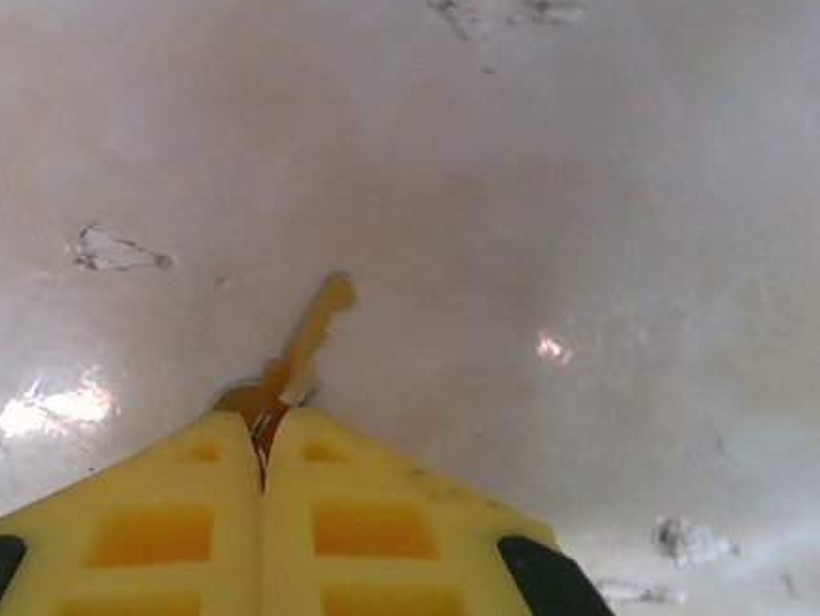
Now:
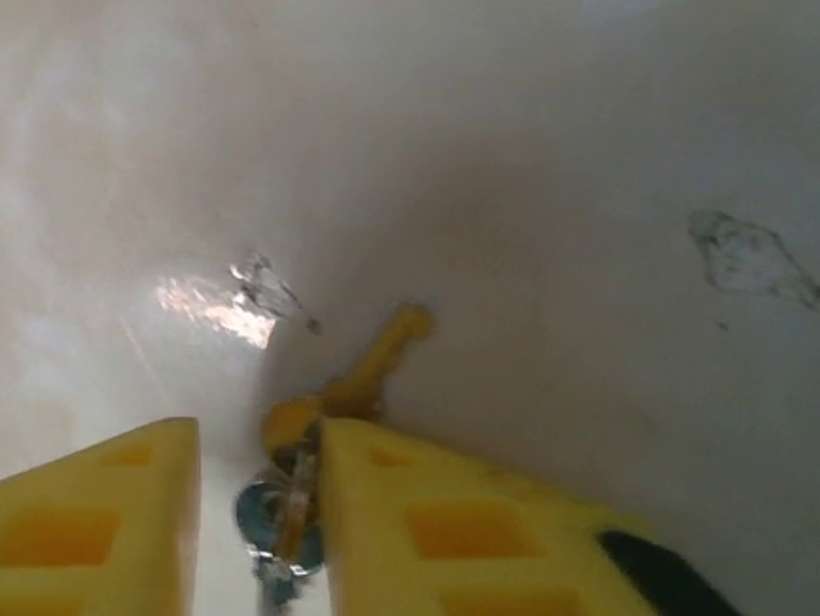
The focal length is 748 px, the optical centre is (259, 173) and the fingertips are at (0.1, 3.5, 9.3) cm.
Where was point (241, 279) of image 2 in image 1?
[74, 253]
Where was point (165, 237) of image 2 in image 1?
out of view
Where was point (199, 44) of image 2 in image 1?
out of view
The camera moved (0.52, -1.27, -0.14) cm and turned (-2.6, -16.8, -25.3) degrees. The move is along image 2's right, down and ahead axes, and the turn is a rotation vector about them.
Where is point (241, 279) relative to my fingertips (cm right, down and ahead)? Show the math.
Match in image 1: (74, 253)
Lens distortion: small
Corrected for the turn = (74, 253) rotated by (2.6, 16.8, 25.3) degrees = (282, 181)
Shift in y = 181 - 279 = -98 px
Pixels from centre = 181 - 173 = 8 px
Depth = (focal length * move down - pixels from centre * move ahead) / shift = (748 * (-1.27) - 8 * (-0.14)) / (-98) = (-949.96 - (-1.12)) / (-98) = -948.84 / (-98) = 9.7 cm
Right of the camera = (x - centre x) * depth / focal length = (241 - 259) * 9.7 / 748 = -0.2 cm
Down from the camera = (y - centre y) * depth / focal length = (279 - 173) * 9.7 / 748 = 1.4 cm
Offset = (right, down, depth) - fingertips = (-0.2, 1.4, 9.7) - (0.1, 3.5, 9.3) = (-0.3, -2.1, 0.4) cm
Would the fingertips close on that exact spot? maybe
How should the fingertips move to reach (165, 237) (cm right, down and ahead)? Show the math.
Match in image 1: out of view, so can't triangulate
Estimated depth: about 10.1 cm
Right of the camera = (x - centre x) * depth / focal length = (165 - 259) * 10.1 / 748 = -1.3 cm
Down from the camera = (y - centre y) * depth / focal length = (237 - 173) * 10.1 / 748 = 0.9 cm
Offset = (right, down, depth) - fingertips = (-1.3, 0.9, 10.1) - (0.1, 3.5, 9.3) = (-1.4, -2.6, 0.8) cm
Would the fingertips close on that exact spot? no
